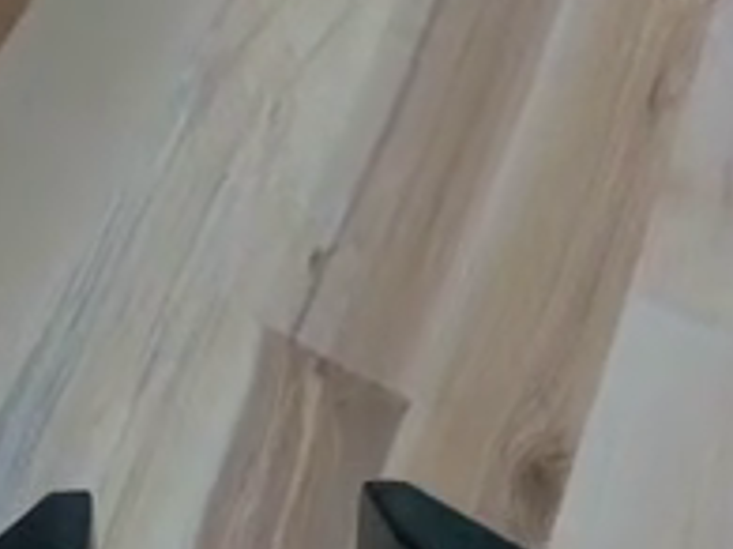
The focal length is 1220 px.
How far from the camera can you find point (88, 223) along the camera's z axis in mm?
298

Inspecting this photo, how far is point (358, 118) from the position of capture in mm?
340

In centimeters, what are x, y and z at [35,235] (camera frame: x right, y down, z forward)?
(-8.1, -1.0, 29.1)

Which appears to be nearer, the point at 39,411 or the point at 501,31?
the point at 39,411

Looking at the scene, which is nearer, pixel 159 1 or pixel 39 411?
pixel 39 411

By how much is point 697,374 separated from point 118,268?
156mm

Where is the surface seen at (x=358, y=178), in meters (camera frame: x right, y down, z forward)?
(-0.004, -0.025, 0.332)

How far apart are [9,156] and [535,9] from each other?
6.48 inches

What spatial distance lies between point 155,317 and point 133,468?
38 millimetres

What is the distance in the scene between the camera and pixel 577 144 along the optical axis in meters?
0.362

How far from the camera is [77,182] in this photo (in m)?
0.301

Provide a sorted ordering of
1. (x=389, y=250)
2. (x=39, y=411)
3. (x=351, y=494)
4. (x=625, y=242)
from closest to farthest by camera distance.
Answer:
1. (x=39, y=411)
2. (x=351, y=494)
3. (x=389, y=250)
4. (x=625, y=242)

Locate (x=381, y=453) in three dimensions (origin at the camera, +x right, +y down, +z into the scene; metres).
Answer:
(0.002, 0.043, 0.302)

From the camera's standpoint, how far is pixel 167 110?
318 millimetres

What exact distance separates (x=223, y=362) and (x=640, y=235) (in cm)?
12.8

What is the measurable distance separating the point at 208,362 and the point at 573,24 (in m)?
0.159

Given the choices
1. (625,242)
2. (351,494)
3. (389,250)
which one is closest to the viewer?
(351,494)

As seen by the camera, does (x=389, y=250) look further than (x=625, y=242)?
No

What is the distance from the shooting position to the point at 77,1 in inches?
12.67

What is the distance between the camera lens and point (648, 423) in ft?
1.095

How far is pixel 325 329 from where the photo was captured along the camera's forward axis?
12.22 inches

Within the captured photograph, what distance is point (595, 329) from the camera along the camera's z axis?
0.340 metres
